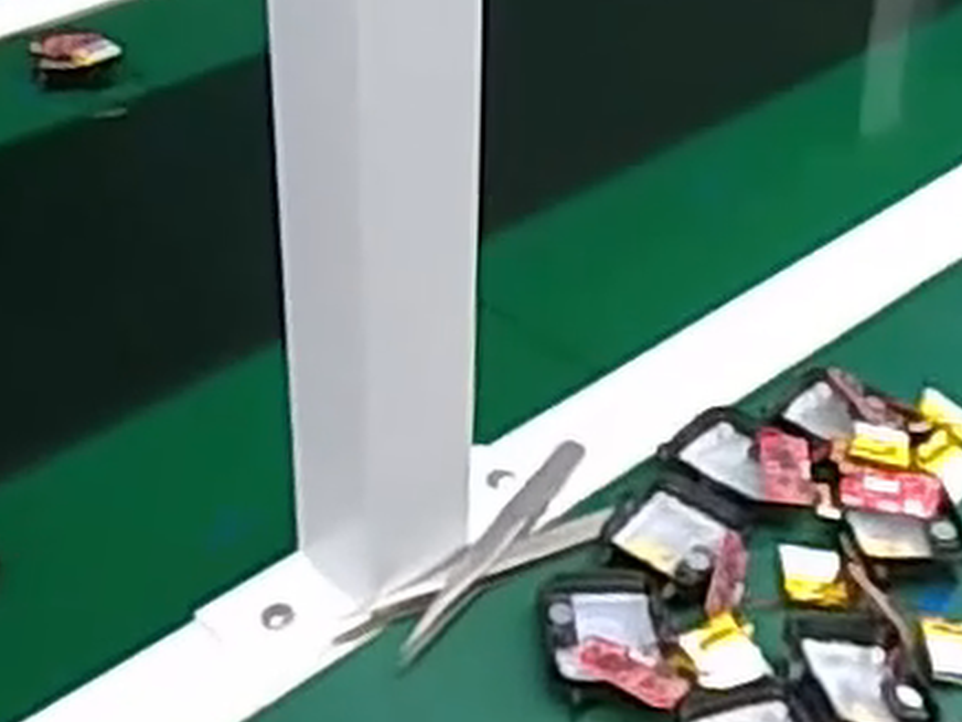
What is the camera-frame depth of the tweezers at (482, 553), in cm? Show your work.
Opposite edges: (584, 448), (401, 653)
Actual span across the view: about 8.8 cm
Apparent span = sqrt((584 - 401)^2 + (653 - 448)^2) = 275 px
Focal length: about 1600 px
Depth = focal length * actual span / apparent span = 1600 * 8.8 / 275 = 51.2 cm
